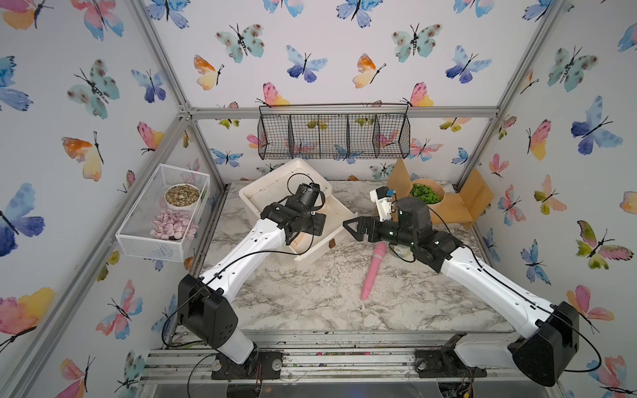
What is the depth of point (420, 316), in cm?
84.9
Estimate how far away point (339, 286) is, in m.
0.914
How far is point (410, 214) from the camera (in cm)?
56.2
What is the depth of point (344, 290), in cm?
90.2
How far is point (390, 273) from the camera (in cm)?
94.5
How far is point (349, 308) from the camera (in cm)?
86.3
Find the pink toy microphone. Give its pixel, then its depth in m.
(381, 248), 0.962 m
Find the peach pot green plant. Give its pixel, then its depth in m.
(429, 190), 0.941 m
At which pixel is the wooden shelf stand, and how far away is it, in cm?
(458, 205), 106.5 cm
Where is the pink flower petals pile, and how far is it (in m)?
(179, 226), 0.645 m
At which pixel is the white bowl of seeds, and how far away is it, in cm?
(184, 196), 73.5 cm
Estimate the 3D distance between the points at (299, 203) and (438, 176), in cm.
90.1
